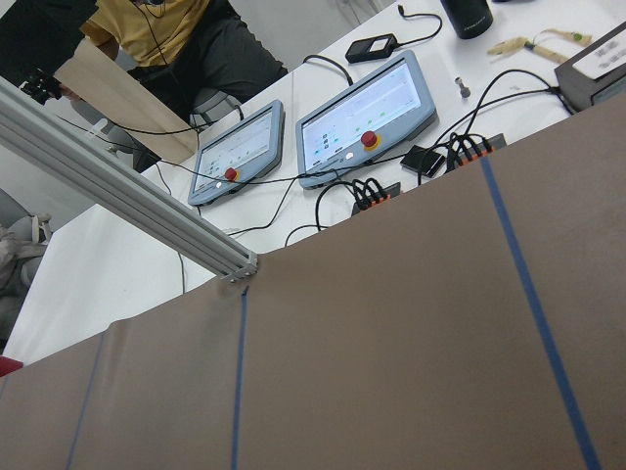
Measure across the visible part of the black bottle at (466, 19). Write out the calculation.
Physical size ≈ 7.7 cm
Endpoints: (450, 19), (492, 19)
Size in the image = 492 − 450 = 42 px
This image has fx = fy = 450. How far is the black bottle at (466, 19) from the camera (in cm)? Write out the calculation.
Depth = focal length × physical size / size in the image = 450 × 7.7 / 42 = 82.5 cm
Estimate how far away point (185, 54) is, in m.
1.512
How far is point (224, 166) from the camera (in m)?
1.136
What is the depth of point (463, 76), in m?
0.819
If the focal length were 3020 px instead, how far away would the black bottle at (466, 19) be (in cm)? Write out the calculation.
Depth = focal length × physical size / size in the image = 3020 × 7.7 / 42 = 553.7 cm
